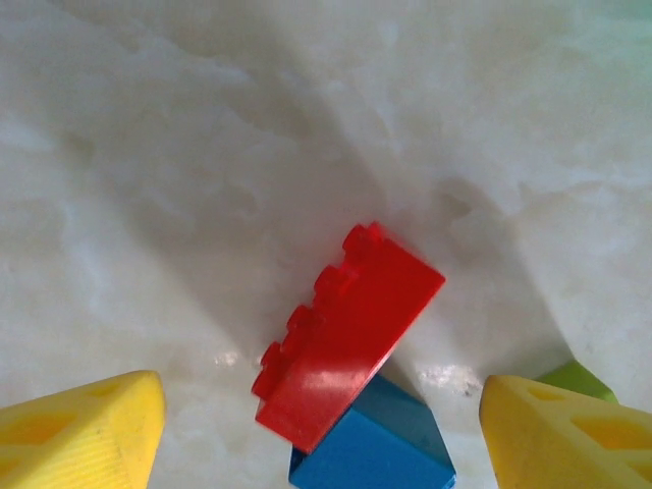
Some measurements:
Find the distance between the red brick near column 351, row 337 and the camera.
0.106 m.
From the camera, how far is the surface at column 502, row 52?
It's about 0.118 m away.
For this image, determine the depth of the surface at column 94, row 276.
The depth is 0.138 m.
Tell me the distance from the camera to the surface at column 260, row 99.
Somewhere near 0.123 m.
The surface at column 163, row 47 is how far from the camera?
Maybe 0.120 m.
